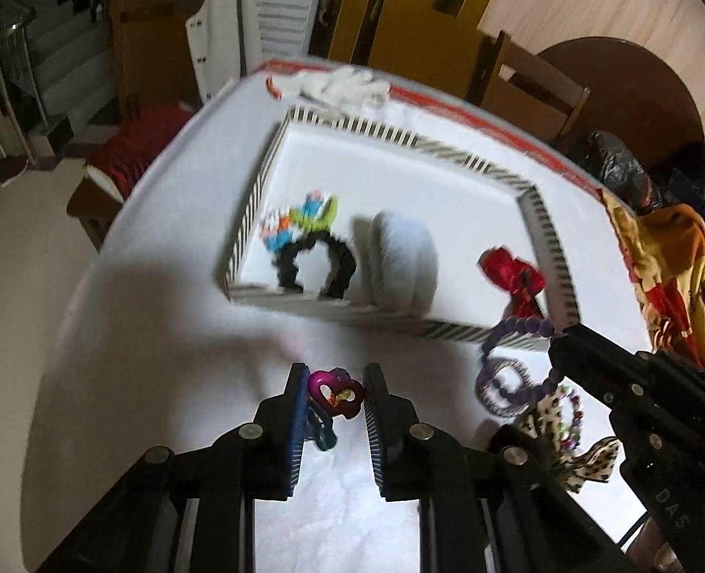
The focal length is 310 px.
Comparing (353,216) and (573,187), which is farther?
(573,187)

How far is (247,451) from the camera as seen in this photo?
69 millimetres

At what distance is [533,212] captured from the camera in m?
0.350

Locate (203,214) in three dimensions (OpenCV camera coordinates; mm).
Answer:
(-131, -64, 246)

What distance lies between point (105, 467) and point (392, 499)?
205mm

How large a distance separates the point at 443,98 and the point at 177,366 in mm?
603

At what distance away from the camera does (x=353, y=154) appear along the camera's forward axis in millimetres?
327

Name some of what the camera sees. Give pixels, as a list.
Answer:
- purple bead bracelet (522,327)

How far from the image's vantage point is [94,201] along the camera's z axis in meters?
0.585

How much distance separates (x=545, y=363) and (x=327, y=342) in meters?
0.224

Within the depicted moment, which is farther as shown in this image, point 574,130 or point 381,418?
point 574,130

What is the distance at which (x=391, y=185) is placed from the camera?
1.040ft

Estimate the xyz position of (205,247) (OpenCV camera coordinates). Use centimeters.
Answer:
(-12.0, -3.2, 23.2)

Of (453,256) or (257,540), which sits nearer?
(257,540)

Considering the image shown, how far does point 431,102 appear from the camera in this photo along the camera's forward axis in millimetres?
473

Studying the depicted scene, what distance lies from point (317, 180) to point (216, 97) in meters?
0.255

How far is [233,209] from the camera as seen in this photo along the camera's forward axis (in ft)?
0.839

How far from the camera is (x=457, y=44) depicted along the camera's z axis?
0.691 m
